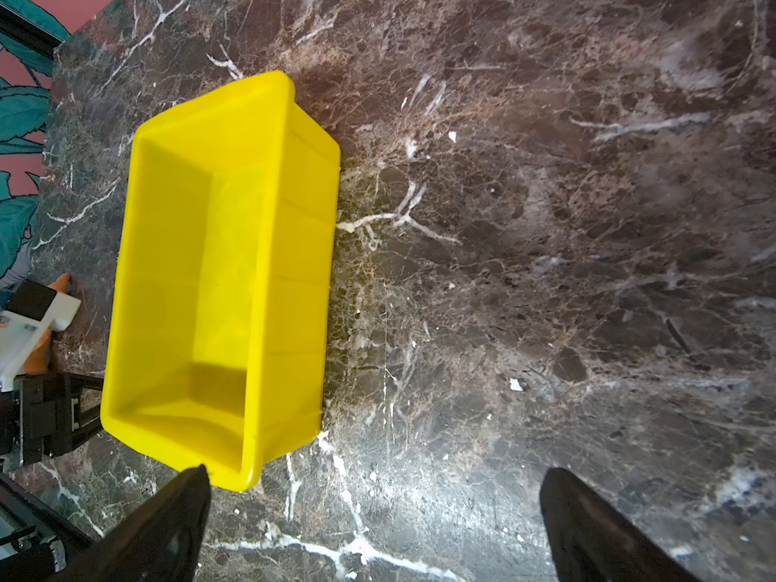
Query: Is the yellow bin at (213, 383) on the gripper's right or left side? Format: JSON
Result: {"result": "left"}
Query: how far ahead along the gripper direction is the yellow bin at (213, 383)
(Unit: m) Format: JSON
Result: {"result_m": 0.180}
